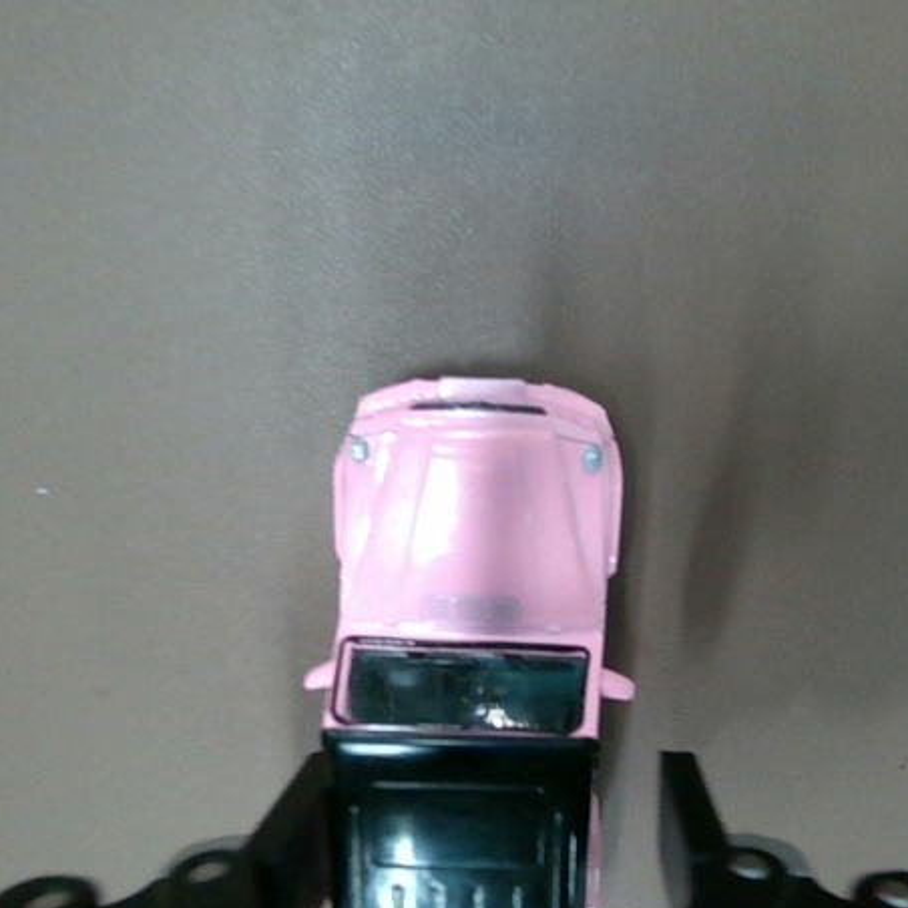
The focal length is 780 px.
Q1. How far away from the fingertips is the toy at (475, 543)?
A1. I'd put it at 6.3 cm.

